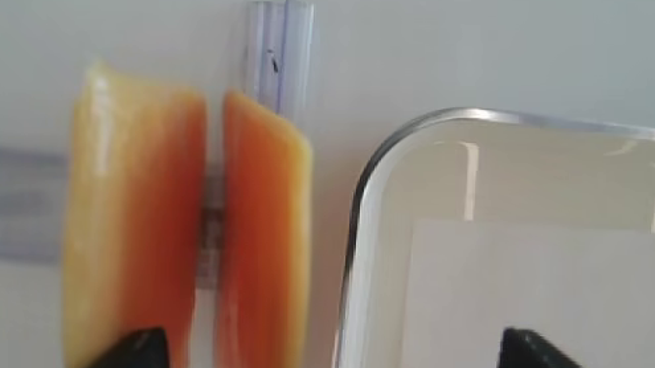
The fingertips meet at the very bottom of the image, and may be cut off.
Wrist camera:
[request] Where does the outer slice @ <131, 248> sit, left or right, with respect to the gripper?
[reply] left
